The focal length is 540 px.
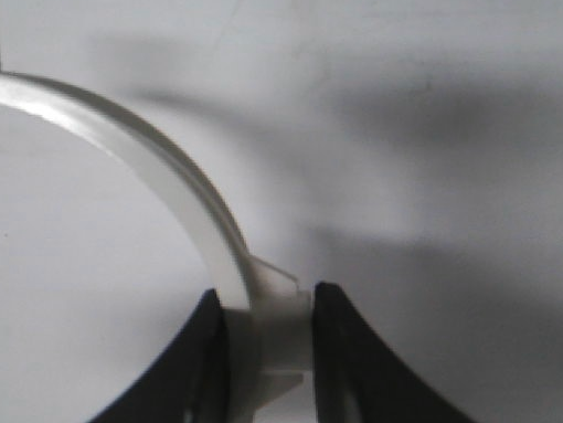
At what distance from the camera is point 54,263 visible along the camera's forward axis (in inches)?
6.93

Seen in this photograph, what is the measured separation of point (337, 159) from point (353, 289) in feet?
0.13

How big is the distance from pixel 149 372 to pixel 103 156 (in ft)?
0.34

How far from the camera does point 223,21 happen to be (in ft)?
0.53

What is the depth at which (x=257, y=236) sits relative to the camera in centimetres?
17.0

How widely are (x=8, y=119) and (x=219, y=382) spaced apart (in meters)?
0.13

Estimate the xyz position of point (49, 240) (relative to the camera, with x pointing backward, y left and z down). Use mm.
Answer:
(-175, 75, 9)

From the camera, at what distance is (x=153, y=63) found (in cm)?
16.6

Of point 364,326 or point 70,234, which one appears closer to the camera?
point 364,326

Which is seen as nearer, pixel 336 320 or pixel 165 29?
pixel 336 320

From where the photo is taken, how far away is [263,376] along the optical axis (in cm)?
10.8

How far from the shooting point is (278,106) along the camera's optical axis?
16.4 cm

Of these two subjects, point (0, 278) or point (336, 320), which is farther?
point (0, 278)

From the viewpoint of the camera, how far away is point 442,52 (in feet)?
0.52

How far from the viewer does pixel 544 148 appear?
160 mm

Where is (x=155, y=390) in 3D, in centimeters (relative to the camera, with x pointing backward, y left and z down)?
(-7.7, 1.8, 2.5)

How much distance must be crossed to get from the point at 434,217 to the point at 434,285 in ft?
0.07

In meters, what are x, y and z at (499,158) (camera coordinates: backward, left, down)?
(-0.162, -0.064, -0.016)

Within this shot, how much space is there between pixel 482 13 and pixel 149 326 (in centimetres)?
13.9

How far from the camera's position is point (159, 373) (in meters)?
0.08

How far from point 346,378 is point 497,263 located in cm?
10.2
